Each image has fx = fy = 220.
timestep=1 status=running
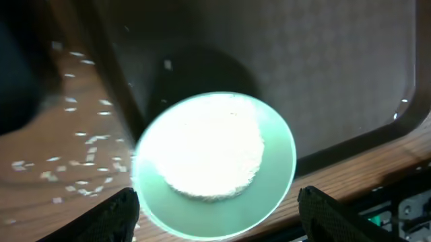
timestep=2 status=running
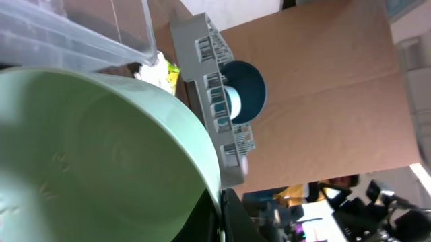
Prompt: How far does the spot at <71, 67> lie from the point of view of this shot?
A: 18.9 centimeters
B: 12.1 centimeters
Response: A

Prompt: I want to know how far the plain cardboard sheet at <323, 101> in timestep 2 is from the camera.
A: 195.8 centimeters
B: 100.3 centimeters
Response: B

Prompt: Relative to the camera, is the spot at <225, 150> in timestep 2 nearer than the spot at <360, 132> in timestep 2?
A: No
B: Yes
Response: B

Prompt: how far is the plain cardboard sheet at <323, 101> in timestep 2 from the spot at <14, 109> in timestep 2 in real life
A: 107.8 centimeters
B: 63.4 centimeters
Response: A

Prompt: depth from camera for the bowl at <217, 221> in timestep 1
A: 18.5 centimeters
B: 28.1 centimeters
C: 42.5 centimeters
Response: A

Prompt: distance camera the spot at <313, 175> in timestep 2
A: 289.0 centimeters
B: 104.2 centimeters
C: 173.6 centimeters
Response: B

